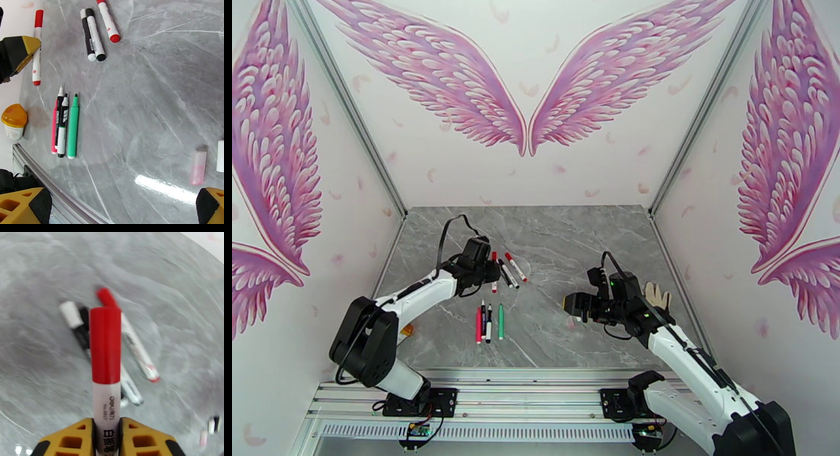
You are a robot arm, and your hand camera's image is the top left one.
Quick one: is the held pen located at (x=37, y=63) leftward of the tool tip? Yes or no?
Yes.
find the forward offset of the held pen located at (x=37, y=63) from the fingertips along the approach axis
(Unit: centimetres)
21.4
